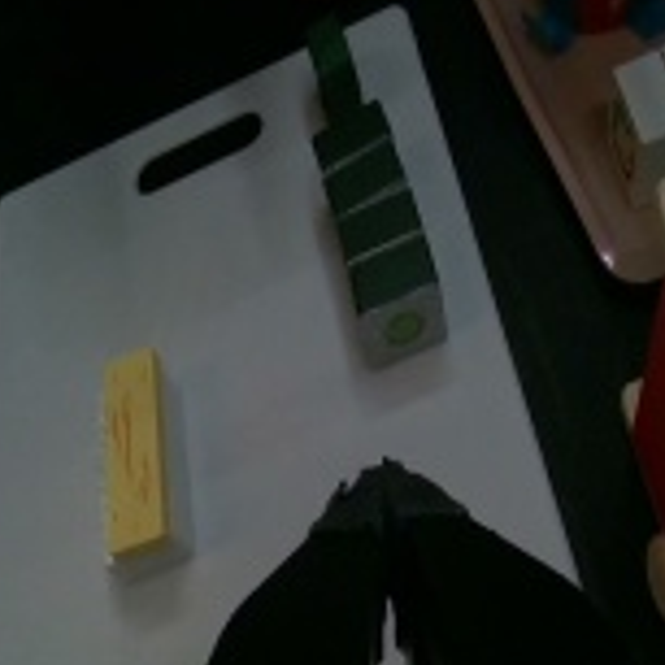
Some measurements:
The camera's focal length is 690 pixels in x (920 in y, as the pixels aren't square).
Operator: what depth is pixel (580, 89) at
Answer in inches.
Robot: Roughly 14.5 in from the viewpoint.
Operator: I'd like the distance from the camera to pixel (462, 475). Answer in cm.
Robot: Close to 29.8 cm.
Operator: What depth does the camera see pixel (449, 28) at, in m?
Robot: Looks like 0.421 m.
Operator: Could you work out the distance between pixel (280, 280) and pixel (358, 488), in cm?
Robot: 25.3 cm or so.
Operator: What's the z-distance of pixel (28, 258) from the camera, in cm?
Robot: 43.8 cm or so.
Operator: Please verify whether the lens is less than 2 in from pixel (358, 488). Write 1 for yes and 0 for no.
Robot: 0
